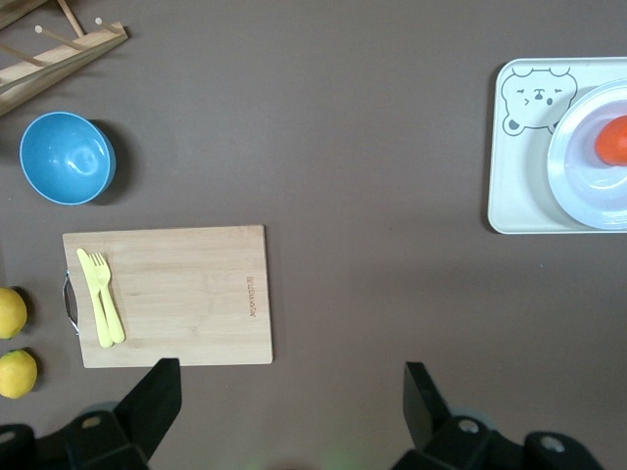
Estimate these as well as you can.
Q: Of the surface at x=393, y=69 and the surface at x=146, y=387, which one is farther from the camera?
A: surface at x=393, y=69
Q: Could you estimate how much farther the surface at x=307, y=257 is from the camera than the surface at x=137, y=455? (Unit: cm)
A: 54.1
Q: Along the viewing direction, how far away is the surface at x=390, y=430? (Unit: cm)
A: 68.0
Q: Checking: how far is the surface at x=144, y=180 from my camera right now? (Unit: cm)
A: 61.2
